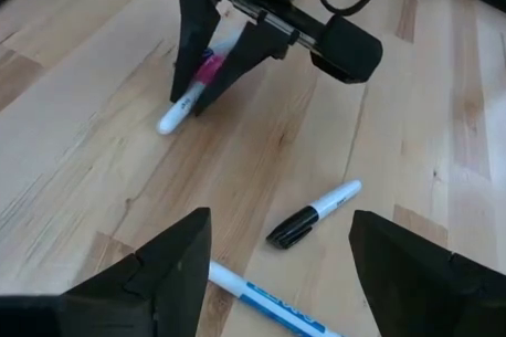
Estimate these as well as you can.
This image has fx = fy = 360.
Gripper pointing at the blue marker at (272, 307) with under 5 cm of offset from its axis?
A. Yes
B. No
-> B.
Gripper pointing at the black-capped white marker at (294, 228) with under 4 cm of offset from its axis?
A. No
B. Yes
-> A.
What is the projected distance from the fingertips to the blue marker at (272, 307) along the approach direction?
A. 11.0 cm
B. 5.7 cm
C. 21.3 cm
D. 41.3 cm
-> B.
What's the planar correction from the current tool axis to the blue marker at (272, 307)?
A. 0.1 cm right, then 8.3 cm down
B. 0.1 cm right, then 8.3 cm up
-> A.
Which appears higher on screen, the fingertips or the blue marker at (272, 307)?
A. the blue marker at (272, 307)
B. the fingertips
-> B.
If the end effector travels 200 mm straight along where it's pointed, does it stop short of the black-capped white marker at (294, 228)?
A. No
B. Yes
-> A.
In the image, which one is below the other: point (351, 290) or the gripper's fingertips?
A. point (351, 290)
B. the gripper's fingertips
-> A.
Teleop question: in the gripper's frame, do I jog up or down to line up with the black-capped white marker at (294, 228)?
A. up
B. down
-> B.
